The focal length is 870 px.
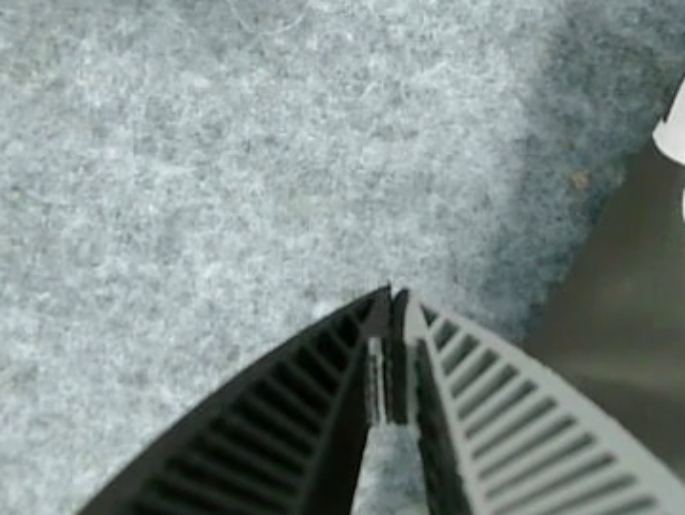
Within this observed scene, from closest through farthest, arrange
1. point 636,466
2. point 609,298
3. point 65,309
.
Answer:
point 636,466
point 609,298
point 65,309

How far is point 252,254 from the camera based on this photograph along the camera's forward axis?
0.619 ft

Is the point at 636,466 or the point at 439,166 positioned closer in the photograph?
the point at 636,466

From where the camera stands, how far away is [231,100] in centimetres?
17.8

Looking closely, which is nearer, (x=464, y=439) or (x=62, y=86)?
(x=464, y=439)

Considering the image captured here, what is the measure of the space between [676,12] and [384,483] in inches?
4.79

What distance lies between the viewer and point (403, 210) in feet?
0.60

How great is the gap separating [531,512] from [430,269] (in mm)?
104

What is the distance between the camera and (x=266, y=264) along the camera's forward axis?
18.9 cm

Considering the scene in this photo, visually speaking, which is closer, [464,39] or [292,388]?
[292,388]

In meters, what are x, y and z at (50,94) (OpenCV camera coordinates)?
(-0.059, -0.033, 0.181)

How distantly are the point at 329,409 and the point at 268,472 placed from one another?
0.01m

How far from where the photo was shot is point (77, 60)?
7.03 inches

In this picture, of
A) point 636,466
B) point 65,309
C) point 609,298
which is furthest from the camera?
point 65,309

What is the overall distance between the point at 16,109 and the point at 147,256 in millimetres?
40

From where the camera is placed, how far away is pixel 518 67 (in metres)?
0.17

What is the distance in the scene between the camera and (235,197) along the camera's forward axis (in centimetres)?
18.5

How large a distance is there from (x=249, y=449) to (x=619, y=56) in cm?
11.3

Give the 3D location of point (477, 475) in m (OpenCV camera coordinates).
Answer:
(0.014, 0.022, 0.090)

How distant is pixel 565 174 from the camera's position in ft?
0.58

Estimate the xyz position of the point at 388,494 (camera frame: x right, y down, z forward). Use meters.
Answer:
(0.011, 0.054, 0.205)

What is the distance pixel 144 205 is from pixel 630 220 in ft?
0.33

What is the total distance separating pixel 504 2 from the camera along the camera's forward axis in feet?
0.55
